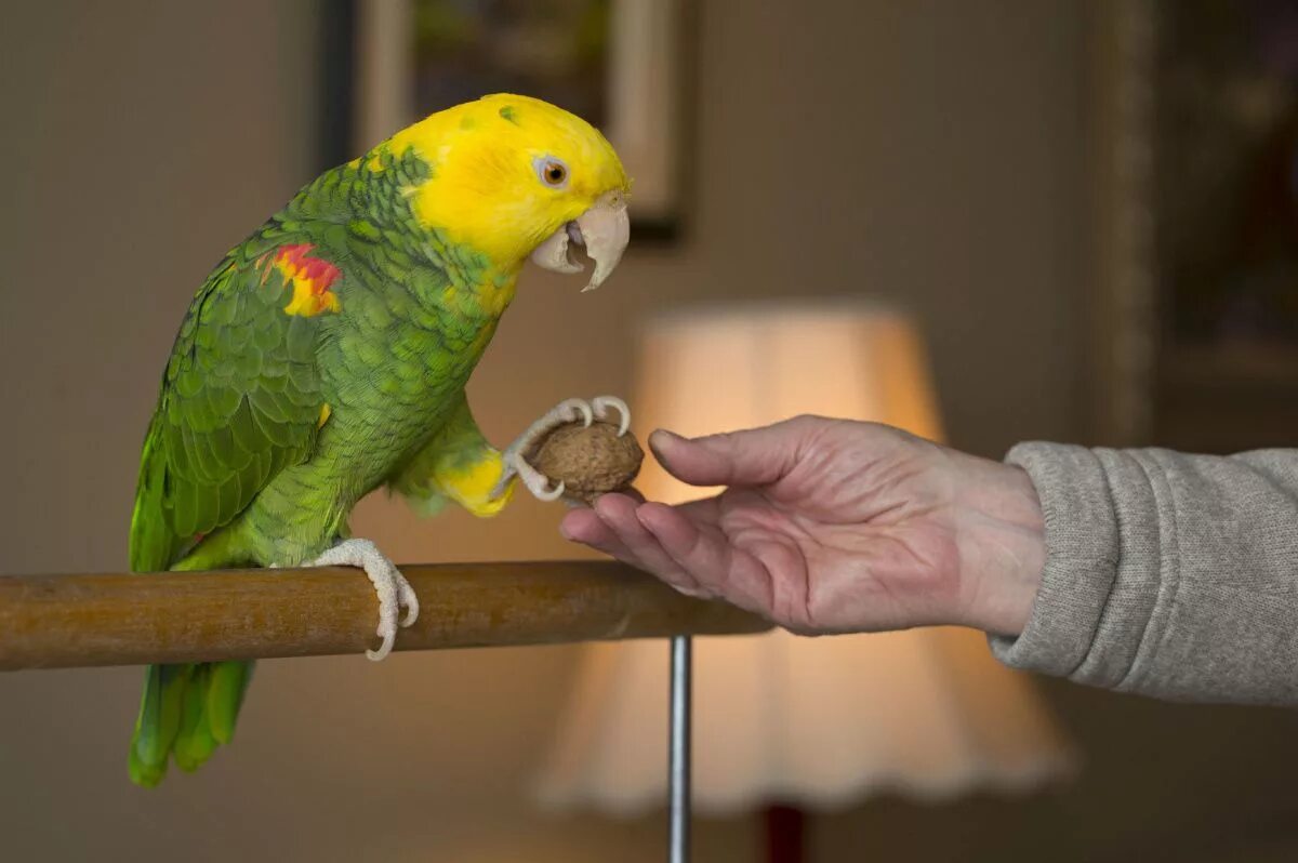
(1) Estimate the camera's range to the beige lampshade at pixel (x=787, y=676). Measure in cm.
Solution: 115.6 centimetres
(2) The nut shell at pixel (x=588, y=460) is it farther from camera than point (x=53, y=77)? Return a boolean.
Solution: false
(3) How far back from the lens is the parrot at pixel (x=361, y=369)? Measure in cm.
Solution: 80.3 centimetres
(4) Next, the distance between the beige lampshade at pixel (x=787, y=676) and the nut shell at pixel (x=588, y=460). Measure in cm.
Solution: 36.5 centimetres
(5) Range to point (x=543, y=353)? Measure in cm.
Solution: 130.6 centimetres
